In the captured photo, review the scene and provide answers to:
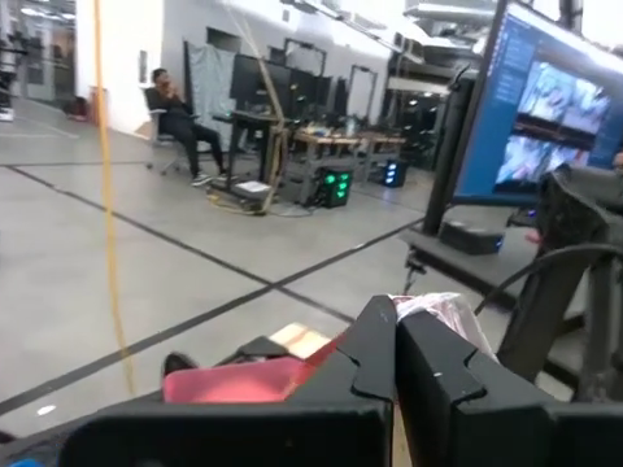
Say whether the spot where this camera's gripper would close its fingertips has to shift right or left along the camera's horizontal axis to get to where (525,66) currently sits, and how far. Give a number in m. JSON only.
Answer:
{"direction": "right", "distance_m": 0.424}

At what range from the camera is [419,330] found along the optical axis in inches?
3.21

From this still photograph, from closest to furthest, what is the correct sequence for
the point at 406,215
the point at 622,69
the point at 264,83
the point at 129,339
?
1. the point at 622,69
2. the point at 129,339
3. the point at 264,83
4. the point at 406,215

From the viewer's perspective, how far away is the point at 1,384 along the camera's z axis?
5.523 feet

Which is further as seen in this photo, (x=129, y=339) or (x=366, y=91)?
(x=366, y=91)

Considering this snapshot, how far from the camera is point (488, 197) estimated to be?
92.5 centimetres

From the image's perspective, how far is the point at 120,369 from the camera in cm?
185.4

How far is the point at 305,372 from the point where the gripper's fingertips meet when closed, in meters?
0.506

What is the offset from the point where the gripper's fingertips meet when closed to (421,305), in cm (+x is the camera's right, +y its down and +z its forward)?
(0.6, -0.3, -1.1)

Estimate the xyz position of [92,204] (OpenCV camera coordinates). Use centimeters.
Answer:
(-183.5, -24.5, 371.6)

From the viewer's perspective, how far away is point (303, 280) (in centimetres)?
298.1

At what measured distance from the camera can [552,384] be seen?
723 millimetres

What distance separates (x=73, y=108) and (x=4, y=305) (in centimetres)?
526.0

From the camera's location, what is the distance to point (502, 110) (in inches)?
33.44

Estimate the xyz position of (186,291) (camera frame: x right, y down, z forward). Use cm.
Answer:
(-74.3, 34.7, 259.1)

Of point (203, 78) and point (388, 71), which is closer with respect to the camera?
point (203, 78)

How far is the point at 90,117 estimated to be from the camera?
261.79 inches

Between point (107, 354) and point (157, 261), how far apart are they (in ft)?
3.490

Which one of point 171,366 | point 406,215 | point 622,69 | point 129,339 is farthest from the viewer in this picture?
point 406,215

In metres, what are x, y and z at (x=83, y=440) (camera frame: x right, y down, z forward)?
(-0.019, 0.018, 0.037)

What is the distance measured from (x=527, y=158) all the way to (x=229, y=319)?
1.821m

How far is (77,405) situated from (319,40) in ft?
15.958

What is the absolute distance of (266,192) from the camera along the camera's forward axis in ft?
14.531

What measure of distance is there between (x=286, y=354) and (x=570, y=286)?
17.02 inches

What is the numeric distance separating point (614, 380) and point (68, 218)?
3.698 m

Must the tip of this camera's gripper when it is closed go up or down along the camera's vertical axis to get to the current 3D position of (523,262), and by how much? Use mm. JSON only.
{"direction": "down", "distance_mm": 50}

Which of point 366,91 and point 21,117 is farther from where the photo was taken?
point 21,117
